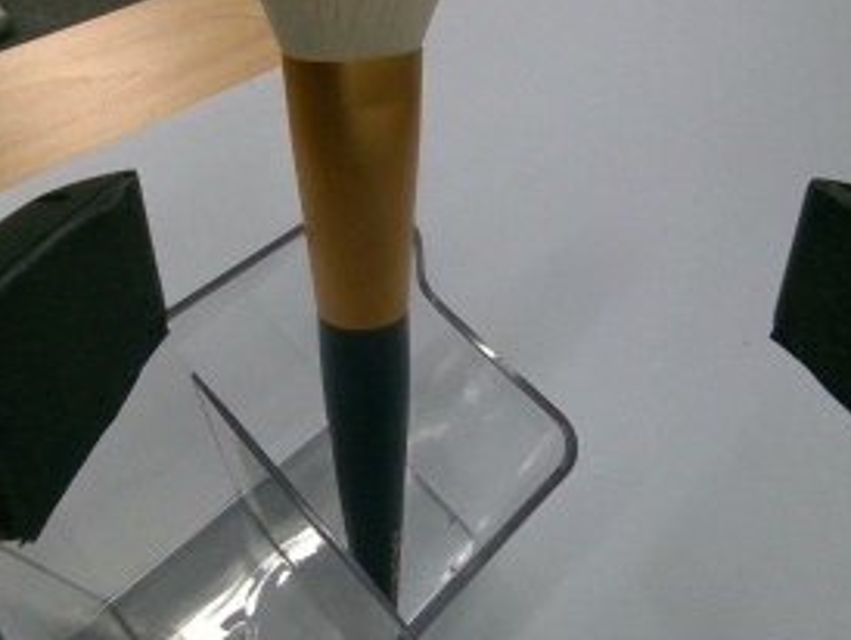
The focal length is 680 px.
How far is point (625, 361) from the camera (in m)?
0.232
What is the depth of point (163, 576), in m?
0.176
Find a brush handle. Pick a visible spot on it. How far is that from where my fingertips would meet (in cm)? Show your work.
Where the fingertips would meet: pixel (461, 238), depth: about 10.8 cm
Brush handle: pixel (364, 352), depth: about 12.0 cm
Ahead = object depth - fingertip depth = 12.0 - 10.8 = 1.2 cm
Right of the fingertips: about -1.7 cm
Down from the fingertips: about 2.0 cm
Total distance = sqrt(ahead^2 + right^2 + down^2) = sqrt(1.2^2 + (-1.7)^2 + 2.0^2) = 2.9 cm
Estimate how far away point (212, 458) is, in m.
0.191
